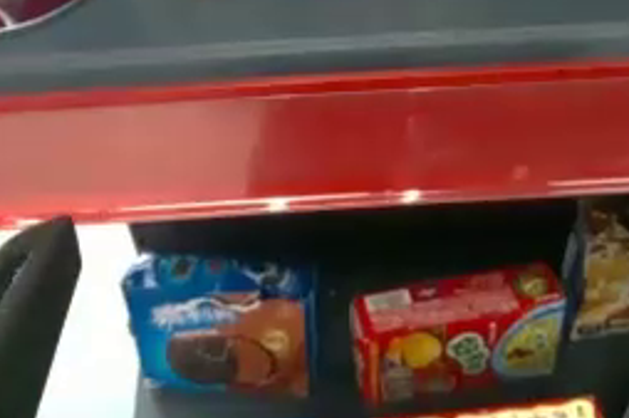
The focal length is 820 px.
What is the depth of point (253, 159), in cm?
24.9
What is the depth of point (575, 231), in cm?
58.5
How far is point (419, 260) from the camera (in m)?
0.643
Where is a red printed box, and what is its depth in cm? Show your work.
Position in the image: (454, 335)
Edge pixels: (355, 353), (562, 314)
Size in pixels = √((562 - 355)² + (353 - 314)²) = 211 px
Actual size ≈ 15.2 cm
Depth = focal length × actual size / size in pixels = 820 × 15.2 / 211 = 59.1 cm
